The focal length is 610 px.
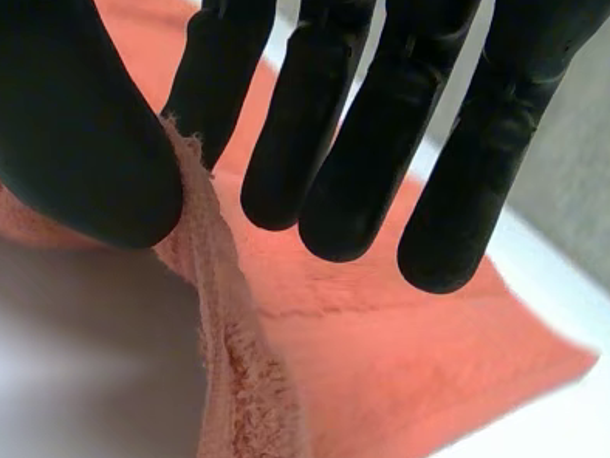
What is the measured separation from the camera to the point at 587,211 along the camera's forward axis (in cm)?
65.2

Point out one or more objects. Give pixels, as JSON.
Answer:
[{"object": "towel", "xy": [240, 389]}]

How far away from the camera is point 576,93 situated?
0.657 metres

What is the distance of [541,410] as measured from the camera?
0.373m

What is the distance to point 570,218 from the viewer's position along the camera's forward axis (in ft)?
2.171

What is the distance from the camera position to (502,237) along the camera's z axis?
59.6 cm

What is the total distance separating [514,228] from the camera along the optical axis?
65.1 centimetres
